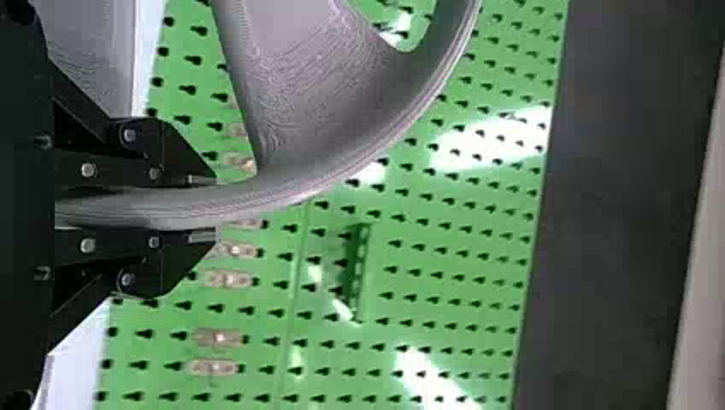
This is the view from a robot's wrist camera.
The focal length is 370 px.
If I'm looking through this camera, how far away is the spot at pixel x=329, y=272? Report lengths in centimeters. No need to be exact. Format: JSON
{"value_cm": 67}
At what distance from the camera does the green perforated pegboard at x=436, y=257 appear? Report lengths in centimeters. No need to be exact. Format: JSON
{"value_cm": 73}
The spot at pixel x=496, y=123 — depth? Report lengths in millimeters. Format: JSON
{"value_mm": 768}
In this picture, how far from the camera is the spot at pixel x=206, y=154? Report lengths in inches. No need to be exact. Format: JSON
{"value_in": 24}
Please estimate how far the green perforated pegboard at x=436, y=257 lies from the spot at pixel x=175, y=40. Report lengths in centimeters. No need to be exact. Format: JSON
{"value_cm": 60}
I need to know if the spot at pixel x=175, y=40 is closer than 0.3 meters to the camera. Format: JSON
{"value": false}
